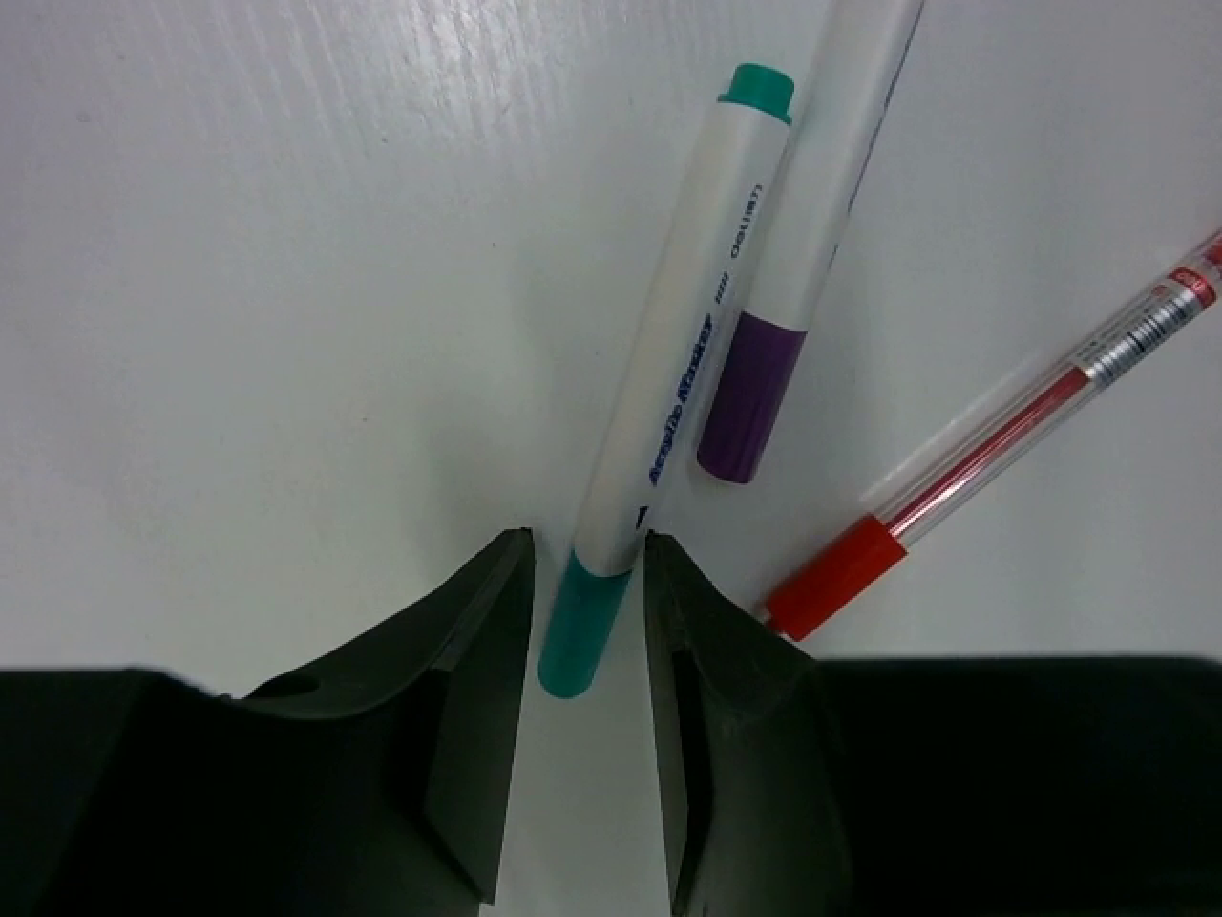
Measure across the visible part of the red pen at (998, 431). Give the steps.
True size ≈ 1.0 cm
Endpoints: (987, 418), (1018, 456)
Apparent size = √((1018 − 987)² + (456 − 418)²) = 49 px
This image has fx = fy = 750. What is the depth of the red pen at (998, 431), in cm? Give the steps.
Depth = focal length × true size / apparent size = 750 × 1.0 / 49 = 15.3 cm
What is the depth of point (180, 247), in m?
0.130
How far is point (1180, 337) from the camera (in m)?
0.143
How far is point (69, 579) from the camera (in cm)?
15.2
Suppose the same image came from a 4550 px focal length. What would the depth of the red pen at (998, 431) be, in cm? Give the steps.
Depth = focal length × true size / apparent size = 4550 × 1.0 / 49 = 92.9 cm
